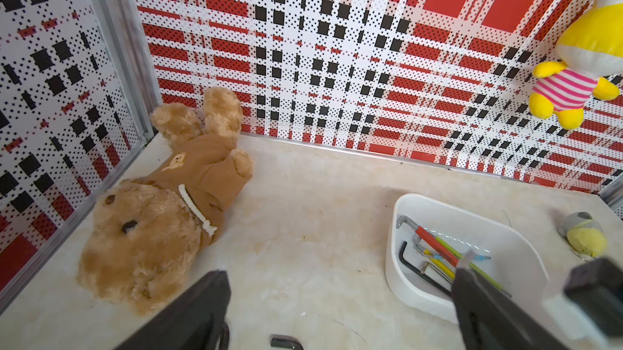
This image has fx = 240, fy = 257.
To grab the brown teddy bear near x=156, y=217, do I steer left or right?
Left.
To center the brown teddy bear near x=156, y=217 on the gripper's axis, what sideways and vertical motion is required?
Left 207 mm, down 105 mm.
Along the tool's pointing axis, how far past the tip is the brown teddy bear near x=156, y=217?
149 mm.
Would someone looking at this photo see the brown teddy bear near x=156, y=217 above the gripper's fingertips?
Yes.
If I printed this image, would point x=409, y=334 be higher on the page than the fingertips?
No.
